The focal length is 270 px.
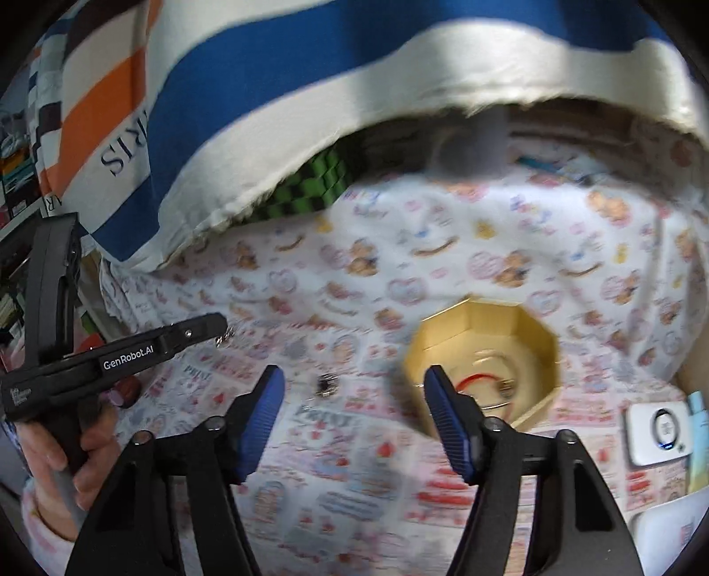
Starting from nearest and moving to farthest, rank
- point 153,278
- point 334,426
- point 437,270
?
point 334,426 < point 437,270 < point 153,278

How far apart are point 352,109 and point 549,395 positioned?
233 millimetres

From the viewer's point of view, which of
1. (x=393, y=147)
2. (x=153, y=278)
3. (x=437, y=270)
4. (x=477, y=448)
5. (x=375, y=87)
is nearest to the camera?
(x=477, y=448)

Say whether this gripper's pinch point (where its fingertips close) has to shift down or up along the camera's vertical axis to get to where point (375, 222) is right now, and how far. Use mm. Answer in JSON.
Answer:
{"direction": "up", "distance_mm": 98}

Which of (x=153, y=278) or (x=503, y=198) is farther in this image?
(x=153, y=278)

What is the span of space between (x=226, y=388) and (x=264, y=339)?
0.078m

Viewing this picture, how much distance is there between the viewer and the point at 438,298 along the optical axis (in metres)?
0.240

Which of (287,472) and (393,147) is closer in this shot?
(287,472)

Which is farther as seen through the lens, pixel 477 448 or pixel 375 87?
pixel 375 87

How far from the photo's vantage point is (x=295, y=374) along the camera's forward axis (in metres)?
0.261

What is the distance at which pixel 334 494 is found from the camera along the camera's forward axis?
15.6cm

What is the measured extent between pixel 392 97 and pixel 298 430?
10.23 inches

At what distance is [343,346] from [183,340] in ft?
0.530

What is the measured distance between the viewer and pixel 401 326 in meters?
0.274

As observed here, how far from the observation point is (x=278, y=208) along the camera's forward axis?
0.207m

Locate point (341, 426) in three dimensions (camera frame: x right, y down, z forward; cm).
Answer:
(-1.1, 10.4, 20.3)

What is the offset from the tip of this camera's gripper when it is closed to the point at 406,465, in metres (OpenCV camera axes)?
(0.035, 0.081, 0.035)

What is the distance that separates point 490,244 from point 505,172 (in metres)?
0.064

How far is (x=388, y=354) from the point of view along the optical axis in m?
0.254

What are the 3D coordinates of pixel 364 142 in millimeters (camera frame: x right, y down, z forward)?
(11, -175, 270)

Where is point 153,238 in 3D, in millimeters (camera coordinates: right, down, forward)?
(-248, -74, 262)

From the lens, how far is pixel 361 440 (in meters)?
0.189

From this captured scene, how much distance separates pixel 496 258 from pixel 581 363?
13.5 cm

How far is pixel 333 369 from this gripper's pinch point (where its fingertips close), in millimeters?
134

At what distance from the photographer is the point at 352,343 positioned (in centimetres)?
27.8

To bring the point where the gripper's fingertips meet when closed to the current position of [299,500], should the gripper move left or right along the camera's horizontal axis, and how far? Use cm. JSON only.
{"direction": "left", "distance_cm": 4.1}

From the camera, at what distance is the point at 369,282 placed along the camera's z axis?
254 millimetres
